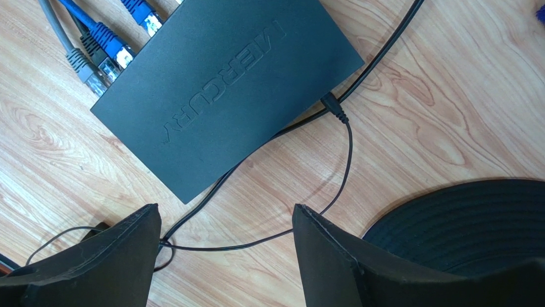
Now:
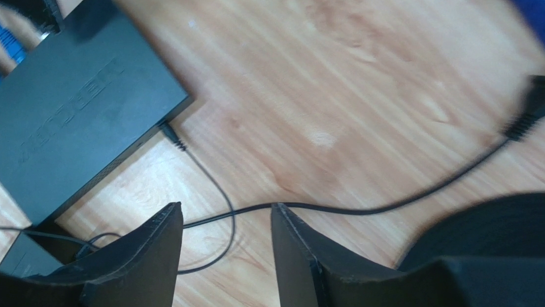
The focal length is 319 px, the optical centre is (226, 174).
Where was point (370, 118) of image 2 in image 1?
[382, 160]
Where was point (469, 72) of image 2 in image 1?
[494, 117]
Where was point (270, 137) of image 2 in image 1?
[283, 175]
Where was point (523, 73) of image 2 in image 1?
out of view
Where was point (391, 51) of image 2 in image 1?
[413, 95]
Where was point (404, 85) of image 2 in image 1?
[421, 130]
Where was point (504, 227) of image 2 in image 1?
[498, 257]
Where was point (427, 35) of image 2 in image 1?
[455, 79]
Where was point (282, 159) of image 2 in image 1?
[294, 194]
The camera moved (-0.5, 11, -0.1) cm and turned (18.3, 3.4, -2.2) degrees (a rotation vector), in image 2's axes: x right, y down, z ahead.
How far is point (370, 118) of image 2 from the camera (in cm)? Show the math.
Same point in image 1: (382, 160)
Lens distortion: small
Corrected for the turn = (382, 160) rotated by (-18.3, -3.4, 2.2) degrees = (363, 269)
Disparity in y = 269 - 118 = 151 px
Pixels from centre = 269 - 174 = 95 px
Depth = (focal length * move down - pixels from centre * move ahead) / disparity = (319 * 11 - 95 * (-0.1)) / 151 = (3509 - (-9.5)) / 151 = 3518.5 / 151 = 23.3 cm
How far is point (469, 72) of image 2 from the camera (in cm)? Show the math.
Same point in image 1: (494, 117)
Lens distortion: small
Corrected for the turn = (494, 117) rotated by (-18.3, -3.4, 2.2) degrees = (463, 230)
Disparity in y = 230 - 72 = 158 px
Pixels from centre = 230 - 174 = 56 px
Depth = (focal length * move down - pixels from centre * move ahead) / disparity = (319 * 11 - 56 * (-0.1)) / 158 = (3509 - (-5.6)) / 158 = 3514.6 / 158 = 22.2 cm
